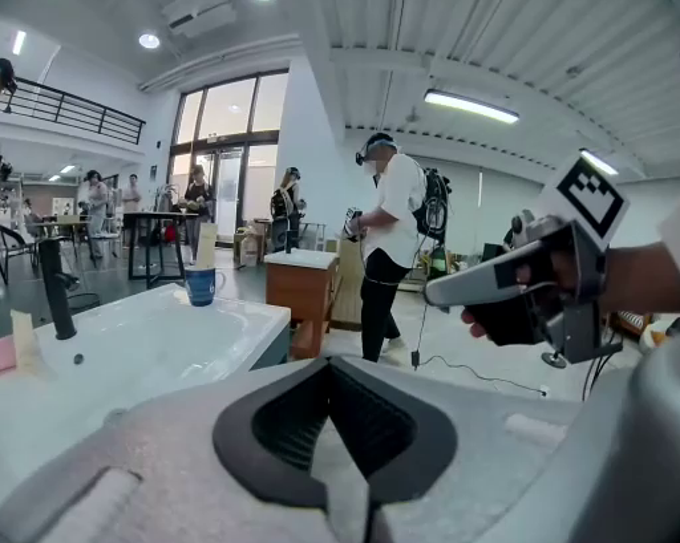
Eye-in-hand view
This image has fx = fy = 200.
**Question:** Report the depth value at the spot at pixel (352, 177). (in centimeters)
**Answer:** The depth is 345 cm.

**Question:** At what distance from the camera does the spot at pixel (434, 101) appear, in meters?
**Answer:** About 1.69 m from the camera.

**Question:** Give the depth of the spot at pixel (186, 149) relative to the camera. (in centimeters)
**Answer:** 383 cm or so.

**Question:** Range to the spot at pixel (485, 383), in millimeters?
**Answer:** The spot at pixel (485, 383) sits about 1278 mm away.

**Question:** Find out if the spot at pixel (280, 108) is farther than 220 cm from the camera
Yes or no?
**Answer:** Yes.

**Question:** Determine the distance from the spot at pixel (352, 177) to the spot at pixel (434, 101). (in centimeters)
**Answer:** 196 cm or so.

